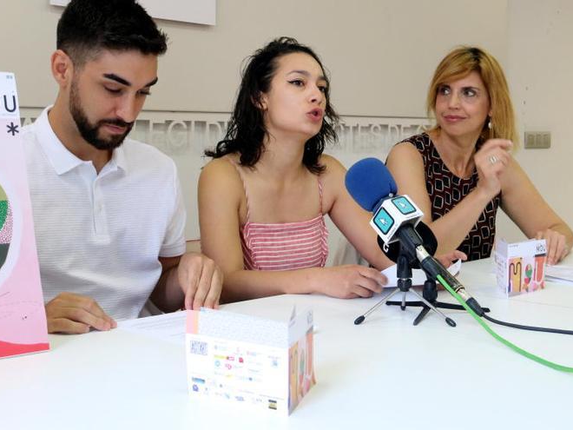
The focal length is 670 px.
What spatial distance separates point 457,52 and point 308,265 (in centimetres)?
92

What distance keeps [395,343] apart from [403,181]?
109 cm

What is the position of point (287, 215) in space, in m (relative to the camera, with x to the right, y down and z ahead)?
(0.00, 0.00, 1.91)

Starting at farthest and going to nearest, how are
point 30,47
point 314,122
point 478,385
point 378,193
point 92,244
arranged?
point 30,47 → point 314,122 → point 92,244 → point 378,193 → point 478,385

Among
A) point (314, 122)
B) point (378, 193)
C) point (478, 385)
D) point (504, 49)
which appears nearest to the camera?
point (478, 385)

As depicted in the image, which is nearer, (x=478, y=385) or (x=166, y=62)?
(x=478, y=385)

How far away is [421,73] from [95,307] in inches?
105

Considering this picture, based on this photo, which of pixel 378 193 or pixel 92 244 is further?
pixel 92 244

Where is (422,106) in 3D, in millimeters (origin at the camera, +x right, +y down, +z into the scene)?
(702, -561, 3490)

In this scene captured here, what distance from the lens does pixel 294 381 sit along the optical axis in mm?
789

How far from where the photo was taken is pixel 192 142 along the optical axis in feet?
8.70

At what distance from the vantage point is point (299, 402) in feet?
2.68

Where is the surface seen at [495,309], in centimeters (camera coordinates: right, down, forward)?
(40, 18, 131)

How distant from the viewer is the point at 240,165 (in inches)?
74.0

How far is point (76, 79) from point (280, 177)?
66 cm

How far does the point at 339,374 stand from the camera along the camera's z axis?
927 millimetres

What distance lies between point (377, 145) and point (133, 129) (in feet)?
4.37

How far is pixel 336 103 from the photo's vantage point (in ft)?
10.3

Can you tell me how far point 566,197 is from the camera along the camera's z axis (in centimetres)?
441

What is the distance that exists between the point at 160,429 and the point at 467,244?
1658 millimetres

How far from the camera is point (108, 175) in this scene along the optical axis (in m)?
1.52

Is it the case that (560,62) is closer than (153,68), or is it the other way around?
(153,68)

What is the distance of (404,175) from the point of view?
2.12 m
